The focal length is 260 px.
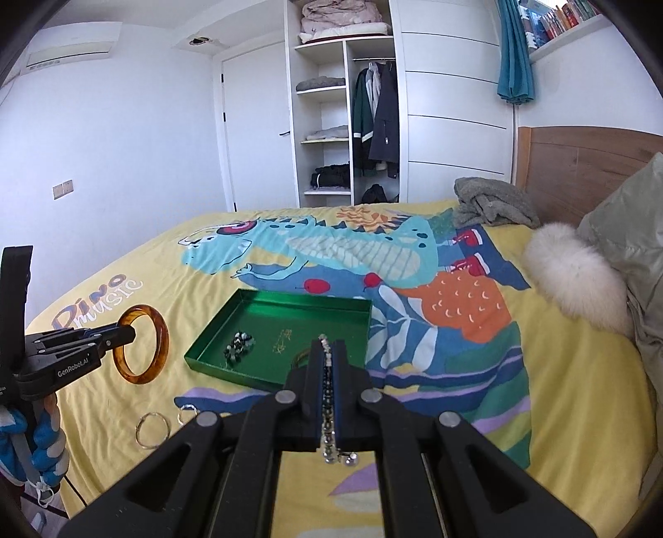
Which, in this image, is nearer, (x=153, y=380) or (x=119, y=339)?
(x=119, y=339)

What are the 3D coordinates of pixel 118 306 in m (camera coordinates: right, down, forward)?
(-0.617, 0.082, 0.558)

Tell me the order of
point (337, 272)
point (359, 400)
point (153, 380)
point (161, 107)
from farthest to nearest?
point (161, 107), point (337, 272), point (153, 380), point (359, 400)

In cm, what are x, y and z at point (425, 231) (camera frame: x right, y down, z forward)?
(35.6, -17.2, 86.8)

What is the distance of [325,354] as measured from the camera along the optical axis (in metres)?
0.109

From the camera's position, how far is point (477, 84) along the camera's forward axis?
0.969m

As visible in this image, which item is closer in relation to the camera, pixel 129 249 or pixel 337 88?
pixel 337 88

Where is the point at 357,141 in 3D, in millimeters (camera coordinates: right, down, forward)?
(197, -905, 1500)

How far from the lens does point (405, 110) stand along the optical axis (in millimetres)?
1221

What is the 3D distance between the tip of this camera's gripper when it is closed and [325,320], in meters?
0.368

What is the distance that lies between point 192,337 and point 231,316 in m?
0.098

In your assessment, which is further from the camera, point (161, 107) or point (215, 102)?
point (215, 102)

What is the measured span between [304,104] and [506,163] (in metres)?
1.437

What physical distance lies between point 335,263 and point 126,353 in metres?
0.574

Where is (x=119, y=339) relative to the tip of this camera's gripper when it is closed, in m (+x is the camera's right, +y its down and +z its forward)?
(-0.207, 0.024, 0.054)

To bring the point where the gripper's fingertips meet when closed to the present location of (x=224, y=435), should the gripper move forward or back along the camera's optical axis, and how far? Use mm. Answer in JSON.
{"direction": "back", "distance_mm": 66}

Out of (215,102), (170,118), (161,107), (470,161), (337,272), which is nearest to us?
(337,272)

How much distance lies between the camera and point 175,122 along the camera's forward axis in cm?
168.4

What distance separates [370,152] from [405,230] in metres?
0.835

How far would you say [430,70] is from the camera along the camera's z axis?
103.2cm

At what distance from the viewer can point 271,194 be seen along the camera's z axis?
7.852 feet

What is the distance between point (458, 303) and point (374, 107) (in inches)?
57.55

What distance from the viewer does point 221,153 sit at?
2.304m

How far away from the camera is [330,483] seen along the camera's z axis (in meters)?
0.229

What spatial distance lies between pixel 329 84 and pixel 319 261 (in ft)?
4.575

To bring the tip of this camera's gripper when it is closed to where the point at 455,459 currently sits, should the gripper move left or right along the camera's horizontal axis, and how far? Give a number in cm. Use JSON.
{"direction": "right", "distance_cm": 3.2}

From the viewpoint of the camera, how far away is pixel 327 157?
1974 mm
